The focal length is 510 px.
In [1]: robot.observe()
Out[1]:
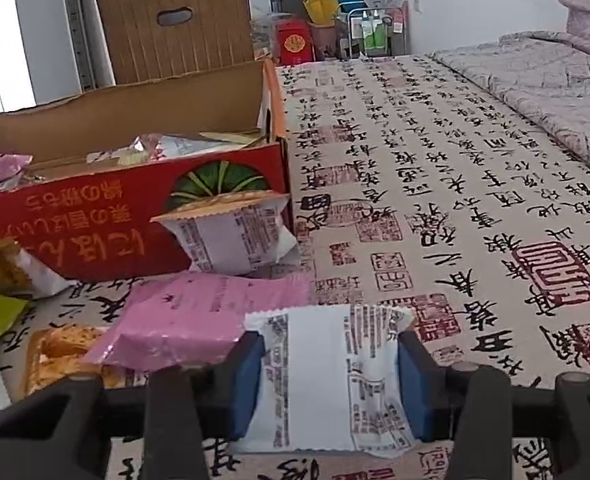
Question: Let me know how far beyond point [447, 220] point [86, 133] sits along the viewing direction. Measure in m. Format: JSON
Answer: {"estimate_m": 0.155}

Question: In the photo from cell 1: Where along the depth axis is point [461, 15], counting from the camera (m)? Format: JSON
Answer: {"estimate_m": 1.414}

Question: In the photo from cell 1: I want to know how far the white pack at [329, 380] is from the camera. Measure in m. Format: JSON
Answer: {"estimate_m": 0.119}

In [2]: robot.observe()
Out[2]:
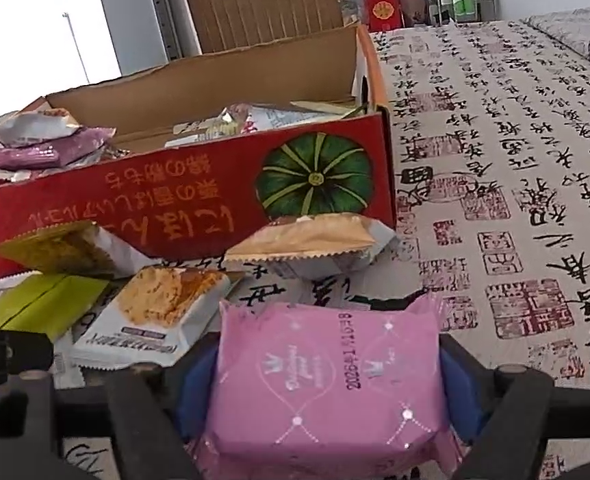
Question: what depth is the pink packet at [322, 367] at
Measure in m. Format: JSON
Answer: {"estimate_m": 0.121}

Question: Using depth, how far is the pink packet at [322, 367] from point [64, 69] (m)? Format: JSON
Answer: {"estimate_m": 3.149}

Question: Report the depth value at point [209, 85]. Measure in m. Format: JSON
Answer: {"estimate_m": 0.450}

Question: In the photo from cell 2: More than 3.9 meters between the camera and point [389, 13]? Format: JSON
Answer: {"estimate": false}

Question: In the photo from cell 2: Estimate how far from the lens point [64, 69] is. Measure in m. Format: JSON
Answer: {"estimate_m": 2.737}

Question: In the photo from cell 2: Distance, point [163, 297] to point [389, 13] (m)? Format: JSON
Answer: {"estimate_m": 1.877}

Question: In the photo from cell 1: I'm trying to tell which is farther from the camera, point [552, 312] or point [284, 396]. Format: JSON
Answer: {"estimate": "point [552, 312]"}

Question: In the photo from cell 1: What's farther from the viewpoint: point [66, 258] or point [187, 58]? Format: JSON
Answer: {"estimate": "point [187, 58]"}

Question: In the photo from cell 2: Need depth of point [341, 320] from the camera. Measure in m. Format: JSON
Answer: {"estimate_m": 0.129}

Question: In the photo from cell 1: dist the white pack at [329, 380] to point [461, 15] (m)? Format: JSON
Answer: {"estimate_m": 1.568}

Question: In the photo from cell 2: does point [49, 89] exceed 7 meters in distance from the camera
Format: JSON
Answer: {"estimate": false}

